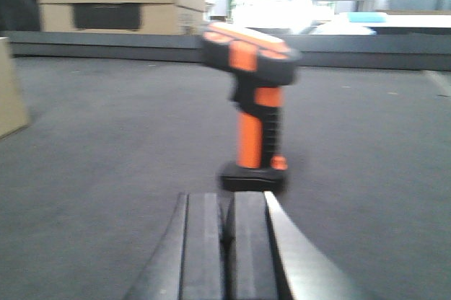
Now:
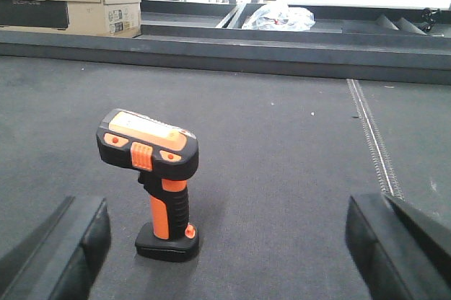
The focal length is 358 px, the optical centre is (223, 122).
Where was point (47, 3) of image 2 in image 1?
[123, 6]
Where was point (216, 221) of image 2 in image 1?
[300, 167]
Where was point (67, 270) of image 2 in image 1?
on the gripper
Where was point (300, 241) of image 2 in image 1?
[401, 186]
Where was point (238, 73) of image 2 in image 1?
[305, 67]
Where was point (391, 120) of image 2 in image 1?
out of view
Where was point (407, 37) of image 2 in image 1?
out of view
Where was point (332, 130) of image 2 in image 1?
[418, 105]
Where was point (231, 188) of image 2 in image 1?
[313, 145]
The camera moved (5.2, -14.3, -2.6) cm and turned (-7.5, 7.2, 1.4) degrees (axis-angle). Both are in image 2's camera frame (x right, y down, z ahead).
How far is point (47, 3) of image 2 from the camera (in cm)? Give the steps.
Match in image 1: (123, 6)
Lens distortion: small
With the camera's turn undone = (123, 6) rotated by (7.5, -7.2, -1.4) degrees = (62, -52)
Parallax in y = -52 - 3 = -55 px
Pixels from centre = -52 - 122 = -174 px
Depth = (focal length * move down - pixels from centre * move ahead) / parallax = (358 * (-14.3) - (-174) * (-2.6)) / (-55) = (-5119.4 - 452.4) / (-55) = -5571.8 / (-55) = 101.3 cm
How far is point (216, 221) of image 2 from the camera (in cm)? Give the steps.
Match in image 1: (300, 167)
Lens distortion: small
With the camera's turn undone = (300, 167) rotated by (7.5, -7.2, -1.4) degrees = (254, 118)
Parallax in y = 118 - 221 = -103 px
Pixels from centre = 118 - 122 = -4 px
Depth = (focal length * move down - pixels from centre * move ahead) / parallax = (358 * (-14.3) - (-4) * (-2.6)) / (-103) = (-5119.4 - 10.4) / (-103) = -5129.8 / (-103) = 49.8 cm
